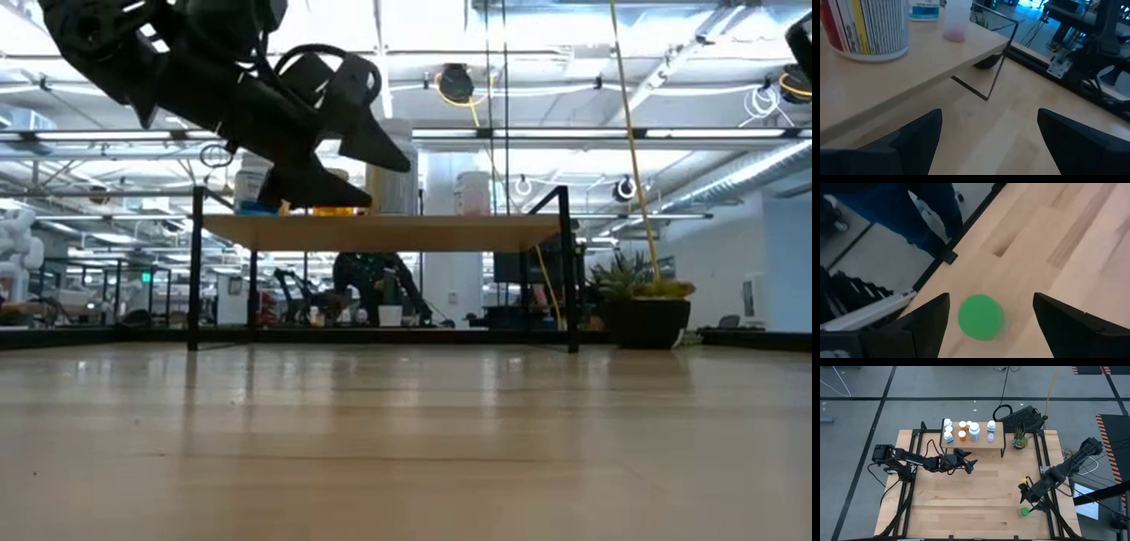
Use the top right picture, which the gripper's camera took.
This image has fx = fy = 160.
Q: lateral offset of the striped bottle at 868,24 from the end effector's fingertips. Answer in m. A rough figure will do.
left 0.09 metres
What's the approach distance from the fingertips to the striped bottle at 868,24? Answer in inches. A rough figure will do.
1 inch
